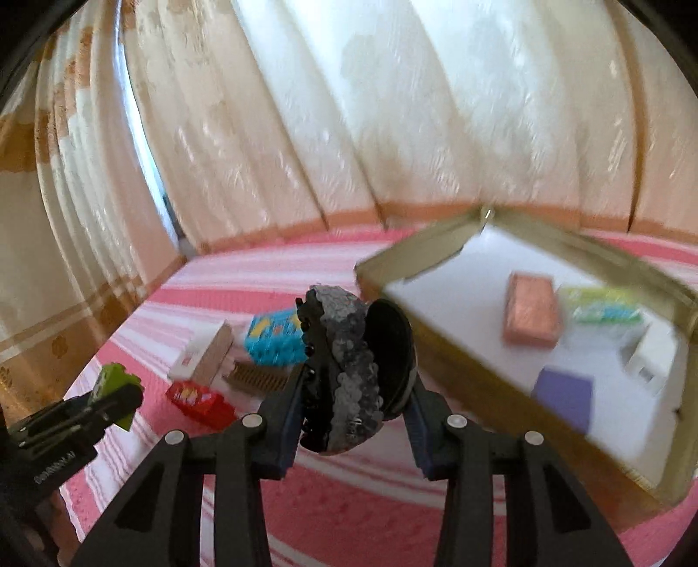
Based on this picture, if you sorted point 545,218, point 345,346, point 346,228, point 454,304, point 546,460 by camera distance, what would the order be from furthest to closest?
point 346,228, point 545,218, point 454,304, point 345,346, point 546,460

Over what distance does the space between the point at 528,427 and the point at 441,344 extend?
0.068 m

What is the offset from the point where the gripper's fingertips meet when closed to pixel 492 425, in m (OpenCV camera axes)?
(0.081, 0.037, 0.000)

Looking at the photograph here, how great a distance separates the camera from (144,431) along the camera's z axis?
0.183 meters

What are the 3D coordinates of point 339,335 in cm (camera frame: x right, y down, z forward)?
(-0.5, 1.4, 10.4)

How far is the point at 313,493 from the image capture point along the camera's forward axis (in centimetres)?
12.7

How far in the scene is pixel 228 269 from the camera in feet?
1.460

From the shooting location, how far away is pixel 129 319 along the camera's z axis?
413 millimetres

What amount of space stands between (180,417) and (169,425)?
1.5 cm

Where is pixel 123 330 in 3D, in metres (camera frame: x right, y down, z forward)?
(-0.445, 0.060, 0.378)

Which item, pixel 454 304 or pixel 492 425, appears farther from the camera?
pixel 454 304

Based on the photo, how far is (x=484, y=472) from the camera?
0.053 meters

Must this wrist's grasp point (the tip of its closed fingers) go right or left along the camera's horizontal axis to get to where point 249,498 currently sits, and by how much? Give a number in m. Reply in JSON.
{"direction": "left", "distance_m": 0.025}

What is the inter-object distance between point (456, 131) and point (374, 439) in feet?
1.114

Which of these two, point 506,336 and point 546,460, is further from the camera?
point 506,336

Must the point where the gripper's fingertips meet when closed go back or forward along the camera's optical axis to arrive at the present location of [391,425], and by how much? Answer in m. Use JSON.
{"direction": "forward", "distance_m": 0.027}

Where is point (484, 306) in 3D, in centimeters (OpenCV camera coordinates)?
(11.3, 0.6, 21.0)

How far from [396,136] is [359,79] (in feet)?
0.343

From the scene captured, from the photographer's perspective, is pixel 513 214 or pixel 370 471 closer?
pixel 370 471

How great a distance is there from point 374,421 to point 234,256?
1.579 ft

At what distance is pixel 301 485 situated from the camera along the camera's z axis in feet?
0.436

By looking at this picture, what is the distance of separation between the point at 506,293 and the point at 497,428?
13.1 cm

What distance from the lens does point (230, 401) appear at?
0.199 meters

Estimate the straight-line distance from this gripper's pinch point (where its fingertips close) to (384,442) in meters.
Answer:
0.057

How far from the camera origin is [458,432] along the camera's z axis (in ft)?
0.230

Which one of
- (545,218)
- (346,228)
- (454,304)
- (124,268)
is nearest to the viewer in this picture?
(454,304)

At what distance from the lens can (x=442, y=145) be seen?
284 mm
